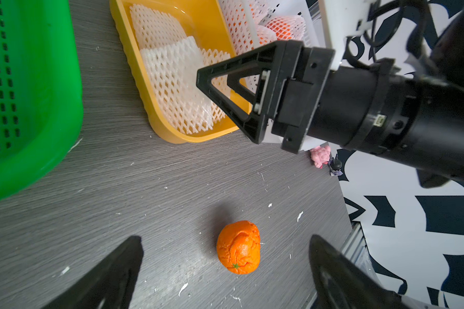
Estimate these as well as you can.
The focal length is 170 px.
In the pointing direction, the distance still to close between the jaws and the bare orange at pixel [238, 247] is 8.6 cm.
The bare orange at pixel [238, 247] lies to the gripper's right.
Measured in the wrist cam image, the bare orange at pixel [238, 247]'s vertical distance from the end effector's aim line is 12.5 cm down.
